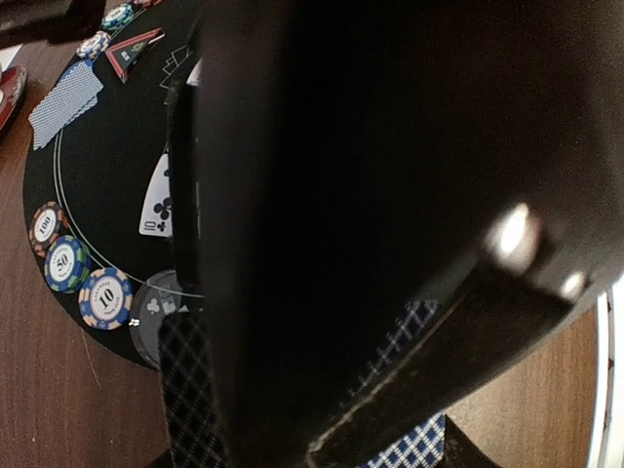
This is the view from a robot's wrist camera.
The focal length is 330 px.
Operator: Give me the depth of the surface at x=105, y=216. In meters, please. Answer in JSON.
Robot: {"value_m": 0.202}
Operator: Give me the depth of the surface at x=45, y=310. In meters, please. Answer in JSON.
Robot: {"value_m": 0.186}
Operator: Give me the depth of the surface at x=83, y=304. In meters, please. Answer in JSON.
Robot: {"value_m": 0.176}
Operator: Give me the depth of the surface at x=131, y=72. In meters, please. Answer in JSON.
Robot: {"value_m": 0.244}
Operator: Give me the depth of the surface at x=172, y=14. In meters, please. Answer in JSON.
Robot: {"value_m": 0.268}
Operator: Give me the depth of the surface at x=148, y=334. In meters, please. Answer in JSON.
Robot: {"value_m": 0.171}
Operator: What is the depth value of the surface at x=124, y=131? In meters, please. Answer in JSON.
Robot: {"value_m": 0.223}
